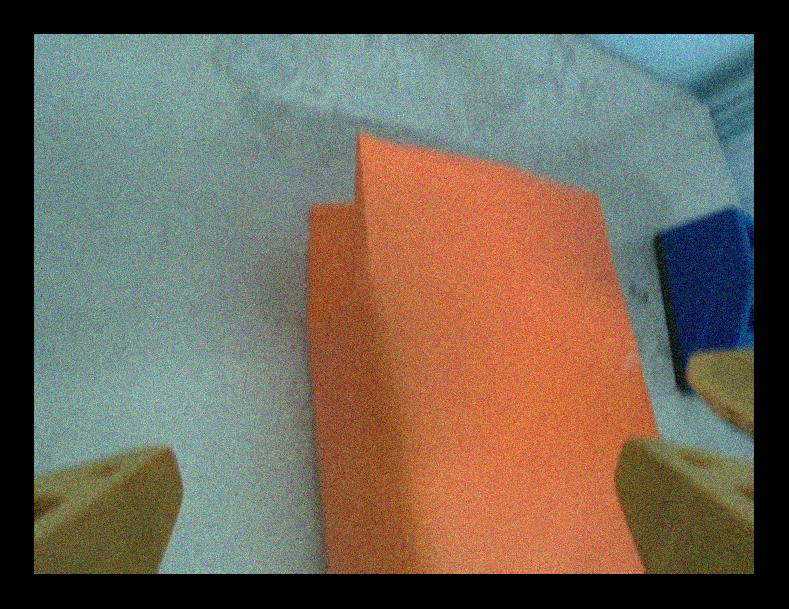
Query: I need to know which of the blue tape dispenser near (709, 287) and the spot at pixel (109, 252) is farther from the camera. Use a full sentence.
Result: Seen from the camera, of the blue tape dispenser near (709, 287) and the spot at pixel (109, 252) the further one is the blue tape dispenser near (709, 287).
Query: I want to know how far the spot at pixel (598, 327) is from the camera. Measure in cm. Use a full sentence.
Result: The spot at pixel (598, 327) appears at a camera distance of 20.3cm.
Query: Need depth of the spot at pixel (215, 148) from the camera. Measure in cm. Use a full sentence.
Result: The camera is separated from the spot at pixel (215, 148) by 20.3cm.
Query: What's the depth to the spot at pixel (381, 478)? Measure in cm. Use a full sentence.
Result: From the lens, the spot at pixel (381, 478) is about 13.8cm away.
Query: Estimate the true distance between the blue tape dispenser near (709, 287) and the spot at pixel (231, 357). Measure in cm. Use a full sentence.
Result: The actual distance between the blue tape dispenser near (709, 287) and the spot at pixel (231, 357) is close to 38.3cm.
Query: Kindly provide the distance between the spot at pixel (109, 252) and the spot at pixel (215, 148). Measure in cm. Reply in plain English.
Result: Straight-line distance, the spot at pixel (109, 252) to the spot at pixel (215, 148): 6.8cm.
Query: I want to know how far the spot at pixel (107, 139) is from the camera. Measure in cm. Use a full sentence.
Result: In this image, the depth of the spot at pixel (107, 139) is roughly 17.8cm.
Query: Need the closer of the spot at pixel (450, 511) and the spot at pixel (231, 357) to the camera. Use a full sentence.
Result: Of the spot at pixel (450, 511) and the spot at pixel (231, 357), the shallower in depth is the spot at pixel (450, 511).
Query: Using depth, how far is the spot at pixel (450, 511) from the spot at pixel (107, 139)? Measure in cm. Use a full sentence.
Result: The estimated distance from the spot at pixel (107, 139) to the spot at pixel (450, 511) is 19.3cm.
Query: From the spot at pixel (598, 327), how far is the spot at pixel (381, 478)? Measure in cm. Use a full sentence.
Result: A string stretched from the spot at pixel (598, 327) to the spot at pixel (381, 478) would measure 12.7cm.
